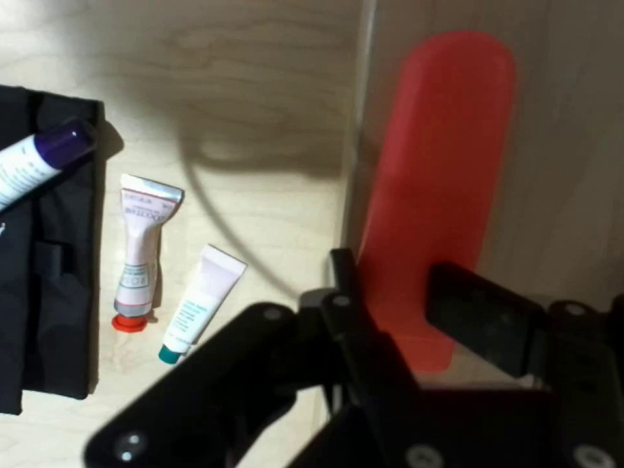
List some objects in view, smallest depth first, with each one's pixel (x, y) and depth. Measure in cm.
1. white tube purple cap: [60, 145]; 20.8 cm
2. white tube green cap: [166, 355]; 26.0 cm

